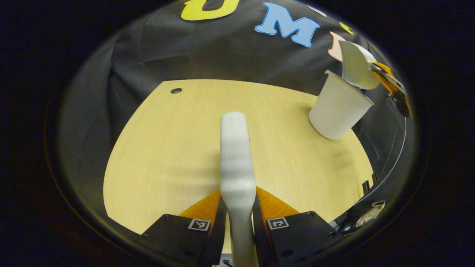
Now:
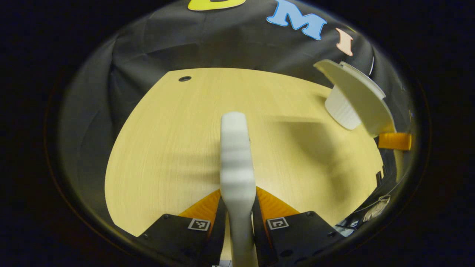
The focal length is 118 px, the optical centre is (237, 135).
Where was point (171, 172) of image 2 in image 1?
[158, 174]
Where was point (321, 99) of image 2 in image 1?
[306, 109]
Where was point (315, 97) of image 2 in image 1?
[300, 108]
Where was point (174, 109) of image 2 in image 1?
[164, 121]
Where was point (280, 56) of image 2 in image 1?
[268, 67]
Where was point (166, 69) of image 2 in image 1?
[160, 79]
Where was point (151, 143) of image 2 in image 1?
[144, 150]
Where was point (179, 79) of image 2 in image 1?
[171, 91]
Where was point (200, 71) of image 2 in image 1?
[191, 83]
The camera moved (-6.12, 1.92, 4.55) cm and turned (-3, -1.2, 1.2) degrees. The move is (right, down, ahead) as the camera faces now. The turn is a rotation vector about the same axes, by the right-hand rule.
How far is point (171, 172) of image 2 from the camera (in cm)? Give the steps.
Match in image 1: (158, 174)
Lens distortion: too large to triangulate
Depth by eye ≈ 20.7 cm
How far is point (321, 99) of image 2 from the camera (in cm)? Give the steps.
Match in image 1: (306, 109)
Lens distortion: too large to triangulate
Depth by eye ≈ 49.8 cm
